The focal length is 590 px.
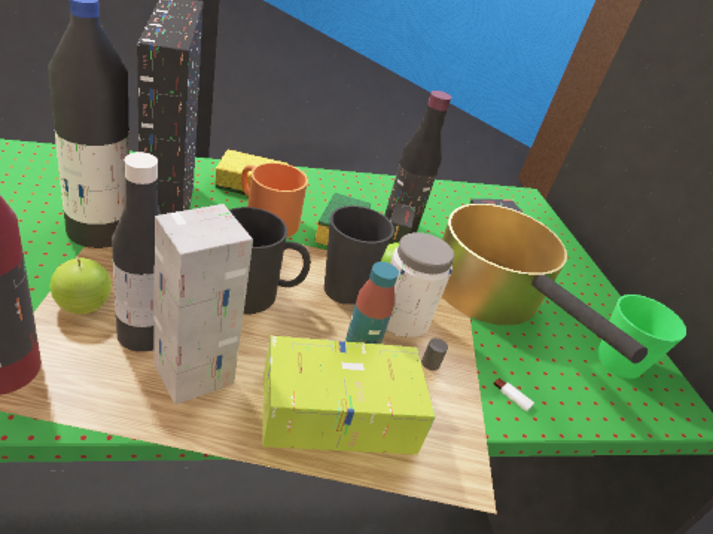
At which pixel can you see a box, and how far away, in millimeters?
(170, 97), 659 millimeters

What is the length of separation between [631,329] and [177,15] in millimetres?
688

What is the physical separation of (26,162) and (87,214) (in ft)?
0.84

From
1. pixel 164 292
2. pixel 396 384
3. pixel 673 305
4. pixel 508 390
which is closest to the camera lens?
pixel 164 292

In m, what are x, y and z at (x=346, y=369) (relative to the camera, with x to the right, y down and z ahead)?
(-0.011, 0.108, 0.618)

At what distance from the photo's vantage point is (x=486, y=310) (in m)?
0.82

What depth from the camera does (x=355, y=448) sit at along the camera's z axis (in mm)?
614

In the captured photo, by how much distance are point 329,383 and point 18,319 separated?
1.011ft

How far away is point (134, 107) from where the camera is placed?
265.8 centimetres

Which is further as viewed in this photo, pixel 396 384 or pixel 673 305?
pixel 673 305

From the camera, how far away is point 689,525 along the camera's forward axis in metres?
0.88

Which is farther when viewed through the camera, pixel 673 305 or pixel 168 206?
pixel 673 305

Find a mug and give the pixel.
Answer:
[274,198]

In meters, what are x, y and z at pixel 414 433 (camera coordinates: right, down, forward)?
(0.059, 0.172, 0.608)

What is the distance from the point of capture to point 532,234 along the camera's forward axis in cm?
91.3

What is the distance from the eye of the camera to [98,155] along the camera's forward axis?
702 mm

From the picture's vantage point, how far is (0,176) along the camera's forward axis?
2.832 feet

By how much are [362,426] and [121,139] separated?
454 millimetres

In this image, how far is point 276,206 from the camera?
0.85 metres
